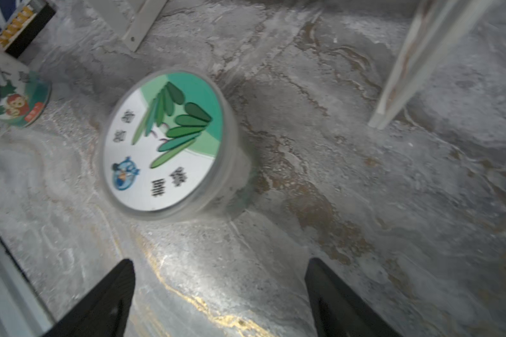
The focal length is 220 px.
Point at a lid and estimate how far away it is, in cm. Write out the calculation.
Pixel: (162, 135)
Edge pixels: (133, 209), (190, 73)
Span in pixels = sqrt((190 - 133)^2 + (209 - 73)^2) = 147 px
Actual span ≈ 7.7 cm
Depth = focal length * actual span / span in pixels = 220 * 7.7 / 147 = 11.5 cm
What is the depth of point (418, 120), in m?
0.158
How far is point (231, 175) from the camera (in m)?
0.121
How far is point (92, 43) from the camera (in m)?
0.324
